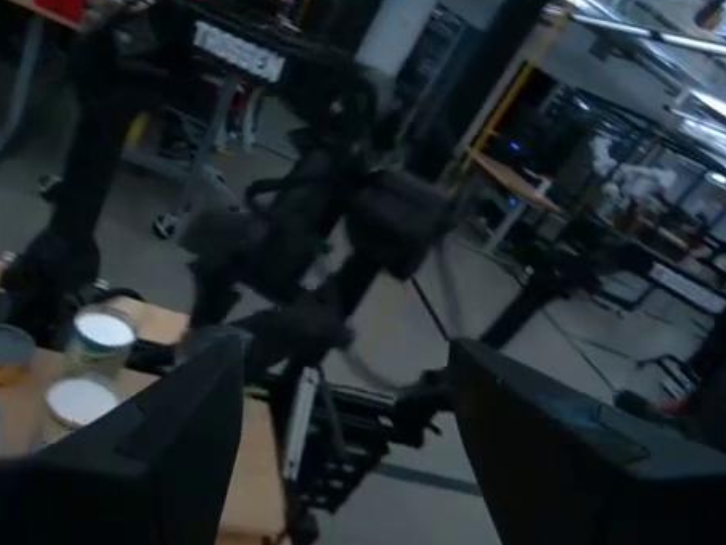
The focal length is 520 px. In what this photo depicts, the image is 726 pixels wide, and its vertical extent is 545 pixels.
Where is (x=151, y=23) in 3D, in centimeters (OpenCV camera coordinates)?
(-18.9, -22.2, 44.5)

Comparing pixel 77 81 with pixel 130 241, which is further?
pixel 130 241

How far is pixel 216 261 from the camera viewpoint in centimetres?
41.9

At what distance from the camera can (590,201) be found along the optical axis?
16.378 feet

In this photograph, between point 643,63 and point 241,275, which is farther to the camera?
point 643,63

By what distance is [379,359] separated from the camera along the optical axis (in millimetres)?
2871

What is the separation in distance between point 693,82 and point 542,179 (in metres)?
1.42

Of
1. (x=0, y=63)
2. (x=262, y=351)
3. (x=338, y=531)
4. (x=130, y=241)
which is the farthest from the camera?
(x=0, y=63)

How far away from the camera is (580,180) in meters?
5.00

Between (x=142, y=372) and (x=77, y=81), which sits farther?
(x=142, y=372)

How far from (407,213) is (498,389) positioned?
32.2 centimetres

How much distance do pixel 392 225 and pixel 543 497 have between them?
33.1 centimetres

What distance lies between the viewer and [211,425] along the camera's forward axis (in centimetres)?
7.9

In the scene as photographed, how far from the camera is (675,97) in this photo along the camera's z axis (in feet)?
15.69

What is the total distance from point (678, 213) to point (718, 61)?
125.7 centimetres

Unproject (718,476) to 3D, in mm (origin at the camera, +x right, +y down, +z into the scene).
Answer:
(31, 18, 50)

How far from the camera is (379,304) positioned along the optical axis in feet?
11.27

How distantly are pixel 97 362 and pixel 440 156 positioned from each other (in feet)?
1.47

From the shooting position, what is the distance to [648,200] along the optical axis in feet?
16.00

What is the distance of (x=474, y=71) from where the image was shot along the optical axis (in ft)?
1.92

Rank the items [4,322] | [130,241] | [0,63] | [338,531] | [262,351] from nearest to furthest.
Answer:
[262,351] < [4,322] < [338,531] < [130,241] < [0,63]

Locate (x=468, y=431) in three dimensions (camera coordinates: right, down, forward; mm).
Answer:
(19, 29, 98)

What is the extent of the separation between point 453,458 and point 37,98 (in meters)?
3.19
